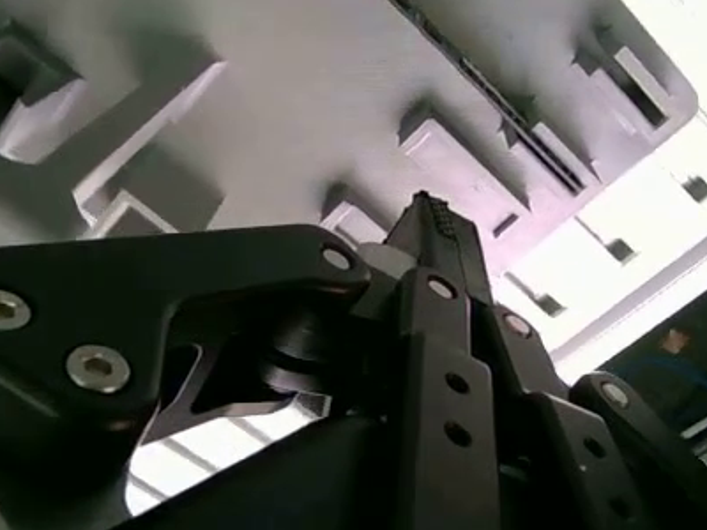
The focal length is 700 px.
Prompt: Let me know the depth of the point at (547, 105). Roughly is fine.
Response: approx. 0.26 m

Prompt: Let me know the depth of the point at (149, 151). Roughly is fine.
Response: approx. 0.28 m

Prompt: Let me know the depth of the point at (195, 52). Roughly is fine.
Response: approx. 0.26 m

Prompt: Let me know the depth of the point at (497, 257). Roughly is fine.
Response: approx. 0.29 m

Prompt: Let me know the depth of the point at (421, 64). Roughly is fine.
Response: approx. 0.26 m

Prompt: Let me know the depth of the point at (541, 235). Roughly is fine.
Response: approx. 0.29 m

